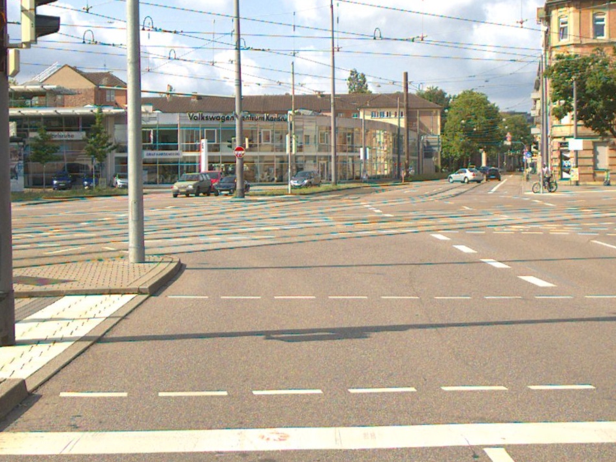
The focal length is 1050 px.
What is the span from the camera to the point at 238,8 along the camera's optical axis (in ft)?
189

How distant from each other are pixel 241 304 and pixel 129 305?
54.2 inches

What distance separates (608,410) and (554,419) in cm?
56

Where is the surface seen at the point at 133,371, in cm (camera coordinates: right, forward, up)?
(-137, 831, -106)

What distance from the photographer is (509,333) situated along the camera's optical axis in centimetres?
1066

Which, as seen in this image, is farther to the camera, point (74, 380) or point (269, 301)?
point (269, 301)

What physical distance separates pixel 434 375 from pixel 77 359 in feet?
9.76

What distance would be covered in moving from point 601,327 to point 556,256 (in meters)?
9.03

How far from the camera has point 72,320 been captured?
36.3 feet

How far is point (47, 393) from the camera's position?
7.43 meters

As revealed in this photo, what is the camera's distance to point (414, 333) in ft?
34.4

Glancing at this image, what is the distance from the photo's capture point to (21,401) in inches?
277

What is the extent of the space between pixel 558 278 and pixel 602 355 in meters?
7.22

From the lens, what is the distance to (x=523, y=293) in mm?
14446

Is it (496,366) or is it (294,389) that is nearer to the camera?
(294,389)

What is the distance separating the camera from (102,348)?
9405 millimetres

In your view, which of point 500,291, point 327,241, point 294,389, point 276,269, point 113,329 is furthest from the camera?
point 327,241

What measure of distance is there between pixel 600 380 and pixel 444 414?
181 centimetres

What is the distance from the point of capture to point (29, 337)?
9817 millimetres

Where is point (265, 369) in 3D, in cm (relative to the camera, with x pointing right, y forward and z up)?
(-35, 854, -106)

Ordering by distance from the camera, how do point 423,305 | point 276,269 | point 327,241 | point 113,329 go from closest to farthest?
point 113,329 → point 423,305 → point 276,269 → point 327,241

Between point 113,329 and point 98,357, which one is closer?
point 98,357

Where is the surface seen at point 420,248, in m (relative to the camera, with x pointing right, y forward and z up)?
(2.30, 21.72, -0.34)
